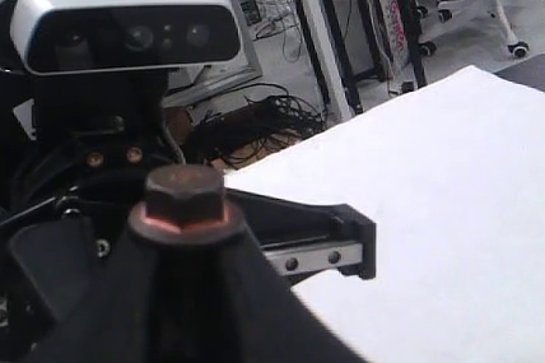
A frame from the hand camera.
estimated width of the rusty hex-head bolt near column 185, row 195:
1.4 centimetres
measured depth of the rusty hex-head bolt near column 185, row 195:
10.3 centimetres
